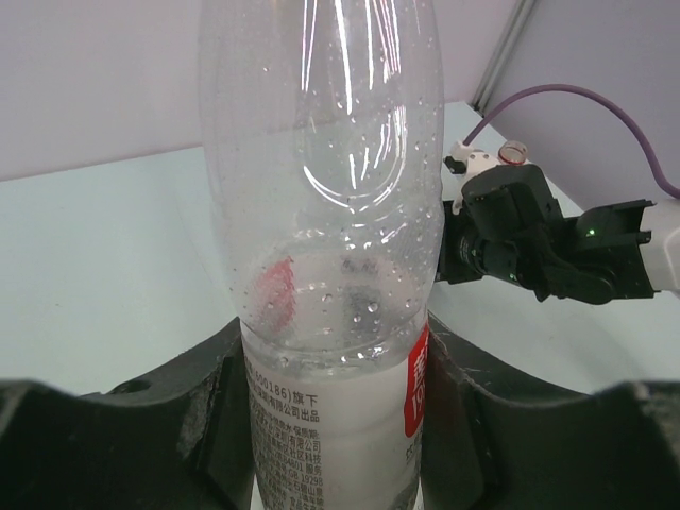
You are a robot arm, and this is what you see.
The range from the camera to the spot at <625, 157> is 0.755 m.
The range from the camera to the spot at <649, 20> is 0.670 m.
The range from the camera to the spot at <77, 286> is 0.515 m.
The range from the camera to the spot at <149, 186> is 0.637 m.
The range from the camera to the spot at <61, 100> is 0.568 m.
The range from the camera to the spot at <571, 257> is 0.361 m.
